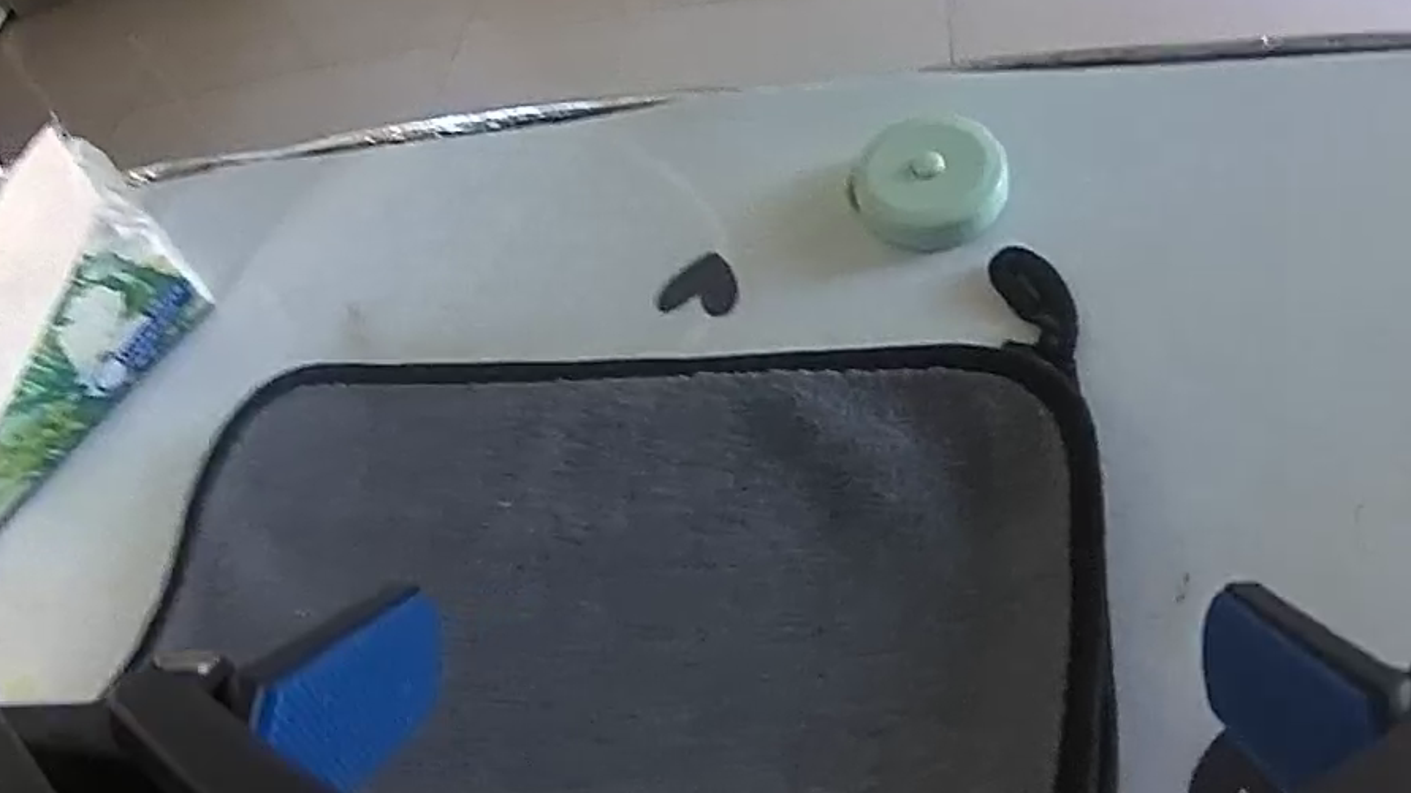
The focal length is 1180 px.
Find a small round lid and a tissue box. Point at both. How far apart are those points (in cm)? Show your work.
Small round lid: pixel (933, 179), depth ≈ 37.3 cm
Tissue box: pixel (62, 293), depth ≈ 35.5 cm
Gap in the image plane ≈ 30.7 cm
Depth gap = 37.3 - 35.5 = 1.8 cm
Total distance = sqrt(gap in the image plane^2 + depth gap^2) = sqrt(30.7^2 + 1.8^2) = 30.8 cm
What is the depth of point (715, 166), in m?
0.416
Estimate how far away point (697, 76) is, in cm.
160.4
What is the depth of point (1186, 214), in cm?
35.9
